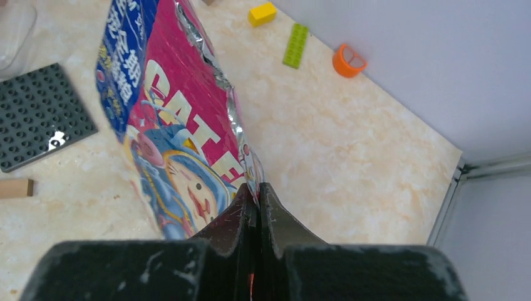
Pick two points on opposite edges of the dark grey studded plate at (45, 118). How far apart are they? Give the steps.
Actual size ≈ 12.6 cm
Edge pixels: (16, 77), (50, 152)
Apparent size = √((50 − 16)² + (152 − 77)²) = 82 px
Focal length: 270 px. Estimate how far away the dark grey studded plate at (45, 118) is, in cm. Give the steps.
Depth = focal length × actual size / apparent size = 270 × 12.6 / 82 = 41.5 cm
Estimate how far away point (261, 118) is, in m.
0.49
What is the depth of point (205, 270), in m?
0.04
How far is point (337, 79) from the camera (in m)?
0.55
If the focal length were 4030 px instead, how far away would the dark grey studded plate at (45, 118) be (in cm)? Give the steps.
Depth = focal length × actual size / apparent size = 4030 × 12.6 / 82 = 619.2 cm
